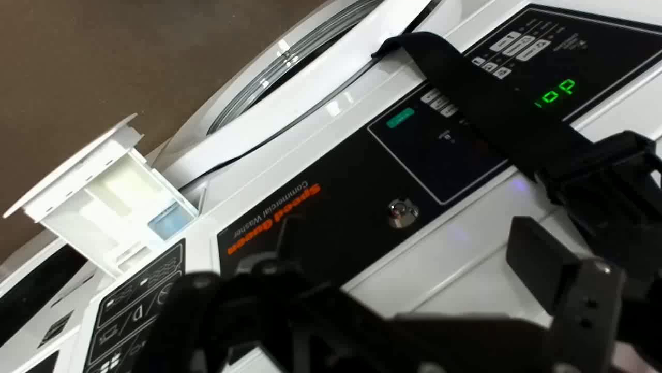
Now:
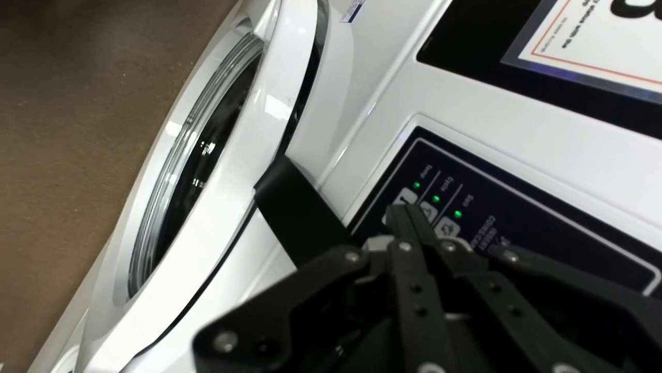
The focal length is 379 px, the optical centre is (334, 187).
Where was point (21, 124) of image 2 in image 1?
[139, 19]
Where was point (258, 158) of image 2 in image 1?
[381, 36]
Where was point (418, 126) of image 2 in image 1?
[530, 3]
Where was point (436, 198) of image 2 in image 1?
[536, 32]
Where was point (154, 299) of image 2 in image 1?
[261, 113]
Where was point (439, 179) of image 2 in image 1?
[541, 24]
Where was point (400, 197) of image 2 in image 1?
[507, 35]
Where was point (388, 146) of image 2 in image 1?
[502, 16]
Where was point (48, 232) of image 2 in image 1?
[113, 118]
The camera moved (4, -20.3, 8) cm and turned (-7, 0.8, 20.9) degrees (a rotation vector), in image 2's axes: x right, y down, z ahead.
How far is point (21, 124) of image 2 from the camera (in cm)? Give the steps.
Match in image 1: (139, 19)
Lens distortion: small
With the camera's turn undone = (139, 19) rotated by (7, -0.8, -20.9) degrees = (63, 49)
Disparity in y = 49 - 124 = -75 px
Pixels from centre = 49 - 187 = -138 px
Depth = (focal length · move down - pixels from centre · move ahead) / disparity = (379 · (-20.3) - (-138) · 8) / (-75) = (-7693.7 - (-1104)) / (-75) = -6589.7 / (-75) = 87.9 cm
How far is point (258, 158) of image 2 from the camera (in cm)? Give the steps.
Match in image 1: (381, 36)
Lens distortion: small
With the camera's turn undone = (381, 36) rotated by (7, -0.8, -20.9) degrees = (309, -26)
Disparity in y = -26 - 158 = -184 px
Pixels from centre = -26 - 187 = -213 px
Depth = (focal length · move down - pixels from centre · move ahead) / disparity = (379 · (-20.3) - (-213) · 8) / (-184) = (-7693.7 - (-1704)) / (-184) = -5989.7 / (-184) = 32.6 cm
